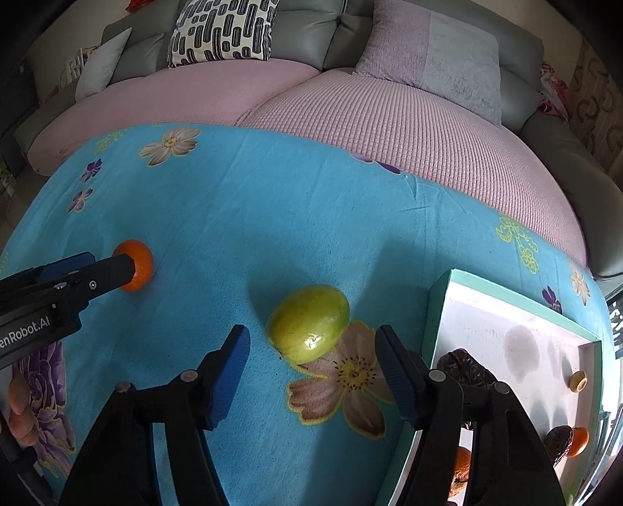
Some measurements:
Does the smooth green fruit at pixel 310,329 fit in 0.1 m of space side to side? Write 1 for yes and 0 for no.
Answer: 1
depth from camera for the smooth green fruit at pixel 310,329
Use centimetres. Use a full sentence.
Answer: The range from the camera to the smooth green fruit at pixel 310,329 is 11.8 cm.
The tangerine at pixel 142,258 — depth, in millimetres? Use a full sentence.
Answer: The distance between the lens and the tangerine at pixel 142,258 is 140 mm.
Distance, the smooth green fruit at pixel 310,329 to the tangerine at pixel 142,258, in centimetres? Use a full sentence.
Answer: The distance of the smooth green fruit at pixel 310,329 from the tangerine at pixel 142,258 is about 12.7 cm.
